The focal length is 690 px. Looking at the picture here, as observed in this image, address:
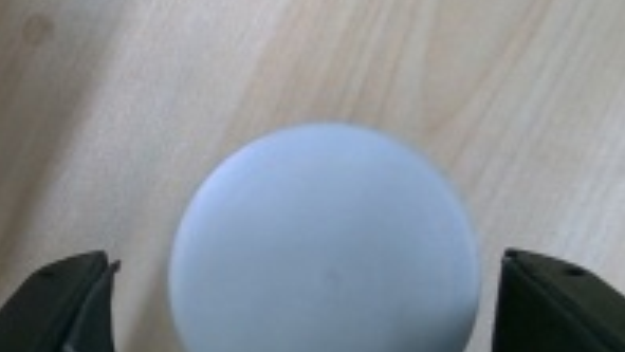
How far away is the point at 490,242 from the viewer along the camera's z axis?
0.151 meters

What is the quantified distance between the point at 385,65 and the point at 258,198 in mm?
69

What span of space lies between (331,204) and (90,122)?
0.067 m

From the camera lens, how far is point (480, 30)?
0.156m

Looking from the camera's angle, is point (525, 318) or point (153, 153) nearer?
point (525, 318)

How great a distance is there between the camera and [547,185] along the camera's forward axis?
0.155 metres

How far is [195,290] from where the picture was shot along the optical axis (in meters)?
0.088

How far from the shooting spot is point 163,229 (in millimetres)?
137

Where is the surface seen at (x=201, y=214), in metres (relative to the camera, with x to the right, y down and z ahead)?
(-0.015, 0.005, 0.090)

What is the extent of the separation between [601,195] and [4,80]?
5.01 inches

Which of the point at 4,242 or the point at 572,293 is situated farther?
the point at 4,242

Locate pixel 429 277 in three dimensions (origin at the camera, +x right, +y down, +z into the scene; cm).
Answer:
(1.5, 1.3, 9.1)

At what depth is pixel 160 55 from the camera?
0.140m

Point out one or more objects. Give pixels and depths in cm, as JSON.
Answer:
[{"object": "pale blue-white round cap", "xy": [325, 277], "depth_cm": 8.9}]

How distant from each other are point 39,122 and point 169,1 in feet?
0.117

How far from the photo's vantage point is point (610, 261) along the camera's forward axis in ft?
0.511

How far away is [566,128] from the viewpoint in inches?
6.18
